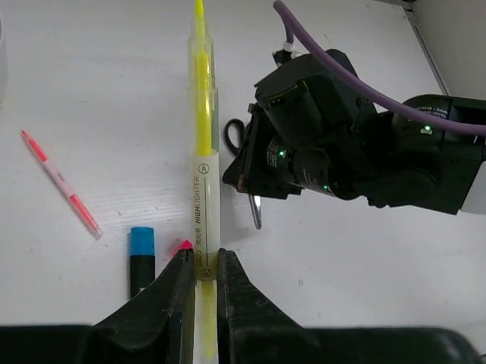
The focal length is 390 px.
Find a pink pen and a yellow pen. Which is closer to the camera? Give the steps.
Pink pen: at (80, 209), depth ~ 42.0 cm
Yellow pen: at (203, 91), depth ~ 11.6 cm
Comparison: 11.6 < 42.0
Answer: yellow pen
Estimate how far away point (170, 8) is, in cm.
57.7
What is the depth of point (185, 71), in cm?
54.7
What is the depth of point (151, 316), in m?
0.084
